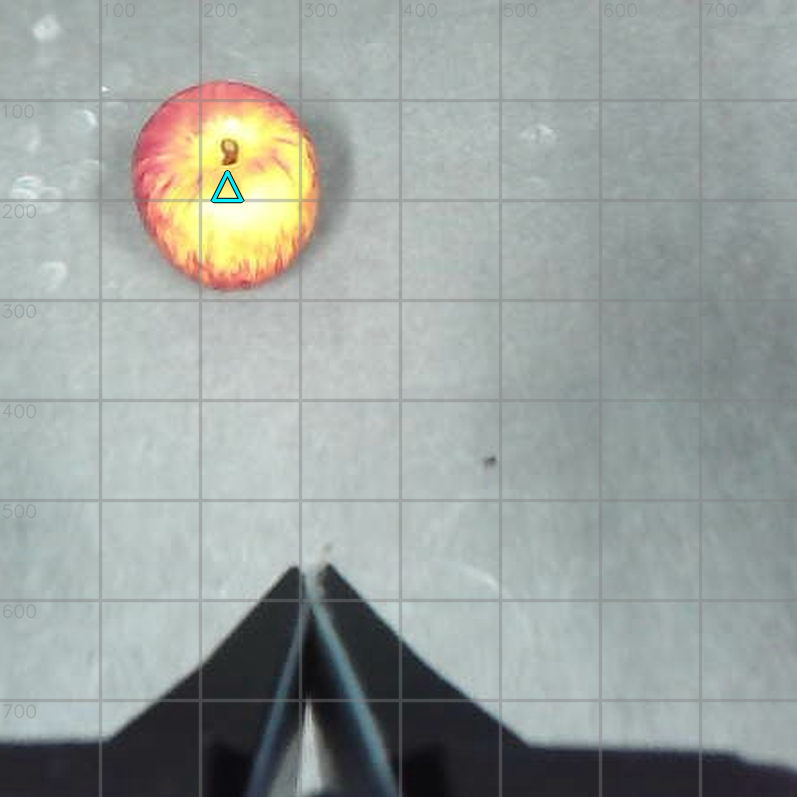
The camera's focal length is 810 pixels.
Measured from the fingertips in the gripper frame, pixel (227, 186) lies 3.3 cm to the left, 4.7 cm up and 20.5 cm forward.
